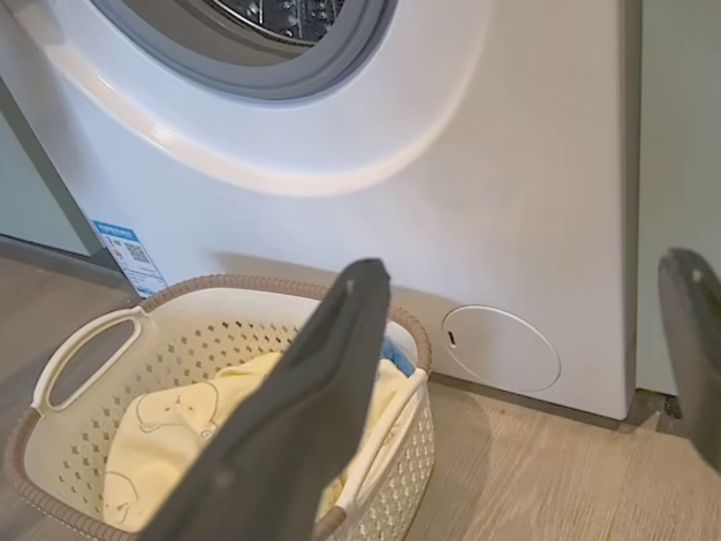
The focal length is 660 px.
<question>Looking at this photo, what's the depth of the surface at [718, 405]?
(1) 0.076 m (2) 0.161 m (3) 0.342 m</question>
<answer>(1) 0.076 m</answer>
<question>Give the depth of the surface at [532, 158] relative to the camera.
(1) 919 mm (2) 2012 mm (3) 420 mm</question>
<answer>(3) 420 mm</answer>
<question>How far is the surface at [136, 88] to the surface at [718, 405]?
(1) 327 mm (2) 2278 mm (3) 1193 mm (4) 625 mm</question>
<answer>(4) 625 mm</answer>
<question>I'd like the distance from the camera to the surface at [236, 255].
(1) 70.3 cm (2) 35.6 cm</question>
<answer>(1) 70.3 cm</answer>
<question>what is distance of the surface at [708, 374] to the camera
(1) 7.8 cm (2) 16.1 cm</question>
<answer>(1) 7.8 cm</answer>
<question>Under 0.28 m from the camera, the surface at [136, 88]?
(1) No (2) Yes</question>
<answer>(1) No</answer>
